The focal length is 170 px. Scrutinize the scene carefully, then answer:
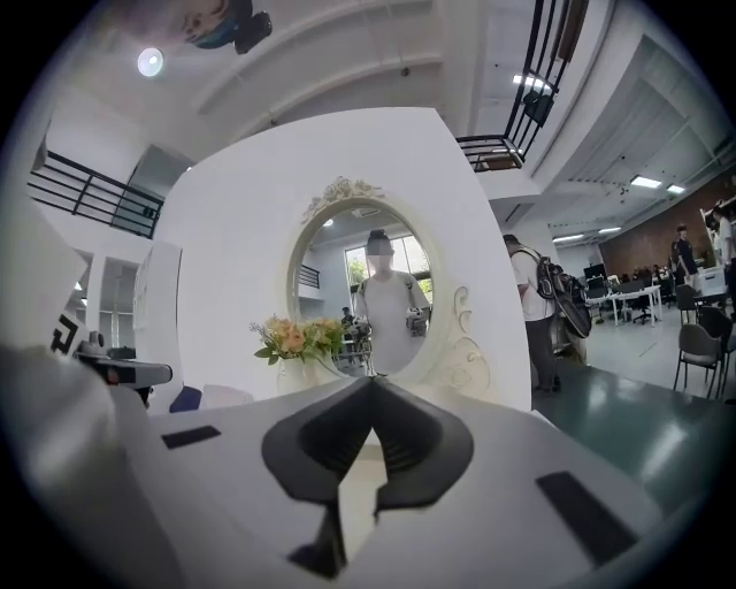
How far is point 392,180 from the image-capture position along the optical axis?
0.511 meters

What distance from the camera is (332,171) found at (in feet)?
1.866

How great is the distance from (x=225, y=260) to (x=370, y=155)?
81.2 cm

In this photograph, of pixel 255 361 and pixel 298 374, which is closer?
pixel 298 374

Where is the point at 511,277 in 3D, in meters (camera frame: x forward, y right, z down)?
(0.417, 0.398, -0.042)

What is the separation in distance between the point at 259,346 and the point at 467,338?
691 millimetres

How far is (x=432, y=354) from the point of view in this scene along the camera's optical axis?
1.351 ft

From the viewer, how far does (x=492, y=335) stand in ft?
1.309

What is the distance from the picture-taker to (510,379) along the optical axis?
378 millimetres

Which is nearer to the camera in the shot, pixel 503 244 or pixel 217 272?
pixel 503 244

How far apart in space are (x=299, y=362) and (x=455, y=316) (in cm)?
43.5

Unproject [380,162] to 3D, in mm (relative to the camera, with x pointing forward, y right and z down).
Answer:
(532, 30, -461)

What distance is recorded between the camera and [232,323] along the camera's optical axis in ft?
2.095

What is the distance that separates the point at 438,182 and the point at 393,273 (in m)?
0.336

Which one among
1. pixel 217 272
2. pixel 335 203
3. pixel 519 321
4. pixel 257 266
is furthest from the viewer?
pixel 217 272

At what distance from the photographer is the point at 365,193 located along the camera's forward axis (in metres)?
0.509

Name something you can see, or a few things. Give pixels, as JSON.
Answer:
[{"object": "mirror", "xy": [368, 293]}]

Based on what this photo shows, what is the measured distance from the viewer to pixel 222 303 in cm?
68.1
